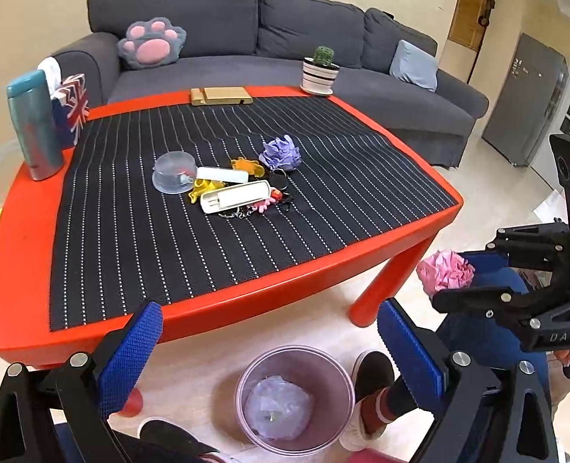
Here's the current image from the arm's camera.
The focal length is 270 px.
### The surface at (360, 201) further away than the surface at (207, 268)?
yes

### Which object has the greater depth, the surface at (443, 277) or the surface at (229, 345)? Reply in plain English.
Looks like the surface at (229, 345).

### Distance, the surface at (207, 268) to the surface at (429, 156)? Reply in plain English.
Roughly 1.624 m.

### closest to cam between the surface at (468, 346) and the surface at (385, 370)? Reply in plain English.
The surface at (468, 346) is in front.

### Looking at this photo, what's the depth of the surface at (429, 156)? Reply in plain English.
Around 1.434 m.

